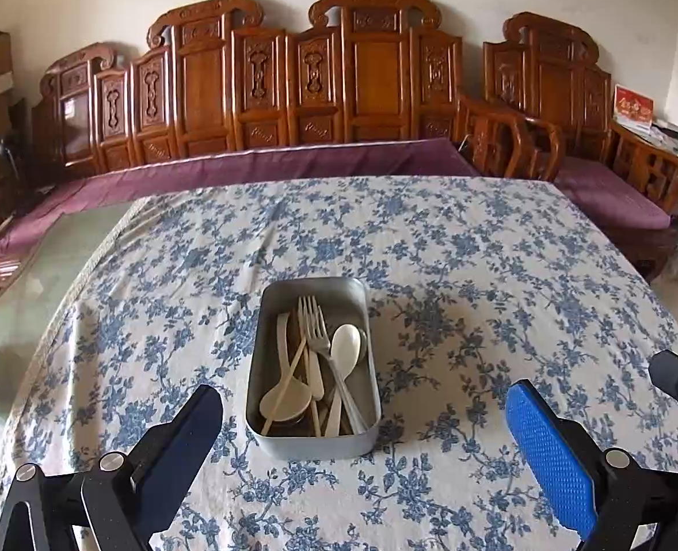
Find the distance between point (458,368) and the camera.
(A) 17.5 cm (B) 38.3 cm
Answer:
(B)
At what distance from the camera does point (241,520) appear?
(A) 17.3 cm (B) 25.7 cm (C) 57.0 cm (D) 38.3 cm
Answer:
(B)
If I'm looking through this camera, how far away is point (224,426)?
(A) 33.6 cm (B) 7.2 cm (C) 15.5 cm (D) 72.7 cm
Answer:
(A)
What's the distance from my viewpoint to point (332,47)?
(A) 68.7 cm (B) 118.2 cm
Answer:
(B)
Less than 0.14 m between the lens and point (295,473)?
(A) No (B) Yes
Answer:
(A)
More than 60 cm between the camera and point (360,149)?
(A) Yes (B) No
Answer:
(A)
